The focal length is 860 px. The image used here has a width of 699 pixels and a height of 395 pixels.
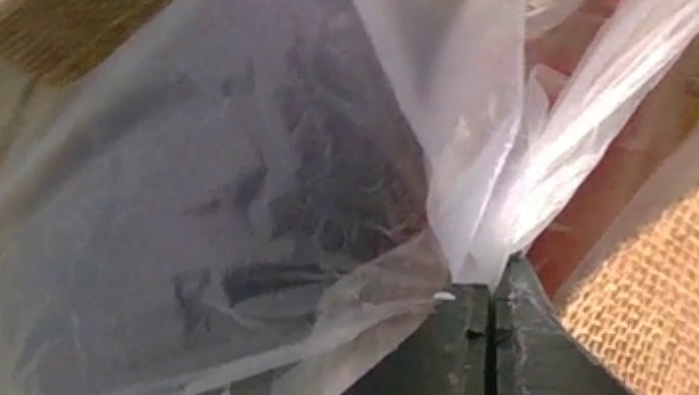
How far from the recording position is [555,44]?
0.486 ft

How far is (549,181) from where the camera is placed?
0.435ft

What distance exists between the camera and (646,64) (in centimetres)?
13.8

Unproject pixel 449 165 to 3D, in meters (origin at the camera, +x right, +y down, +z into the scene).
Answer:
(0.016, -0.005, 0.131)

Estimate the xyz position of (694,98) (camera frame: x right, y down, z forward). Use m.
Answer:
(0.067, -0.019, 0.158)

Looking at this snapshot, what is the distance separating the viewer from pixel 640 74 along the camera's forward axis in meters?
0.138

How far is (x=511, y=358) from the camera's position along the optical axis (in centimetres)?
9.6

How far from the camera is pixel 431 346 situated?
0.101 meters

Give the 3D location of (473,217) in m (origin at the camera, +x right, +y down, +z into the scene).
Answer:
(0.019, 0.003, 0.129)

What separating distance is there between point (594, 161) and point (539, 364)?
55 millimetres

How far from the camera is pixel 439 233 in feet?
0.432

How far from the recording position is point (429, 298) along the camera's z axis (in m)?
0.131

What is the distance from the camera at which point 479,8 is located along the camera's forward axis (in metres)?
0.139
